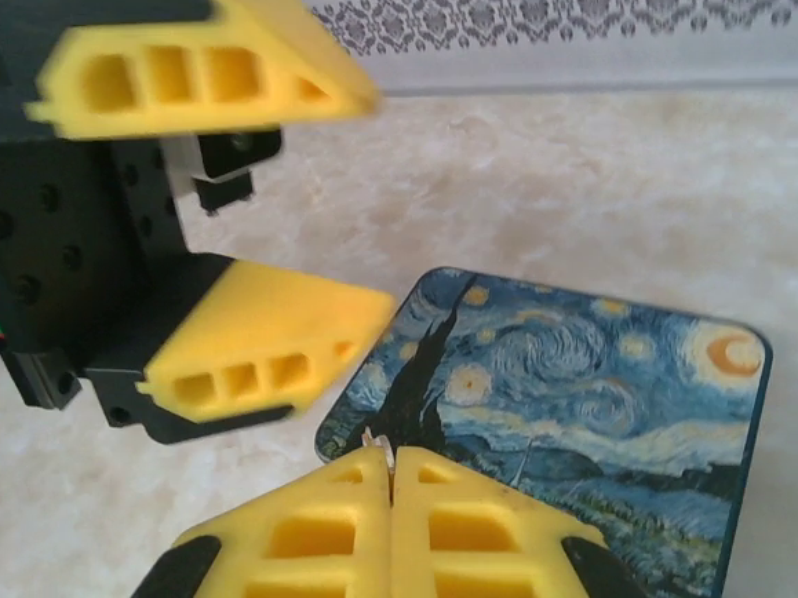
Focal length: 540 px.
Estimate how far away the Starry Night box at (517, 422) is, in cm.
22.8
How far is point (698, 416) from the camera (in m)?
0.209
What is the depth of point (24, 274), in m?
0.120
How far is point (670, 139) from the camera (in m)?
0.444
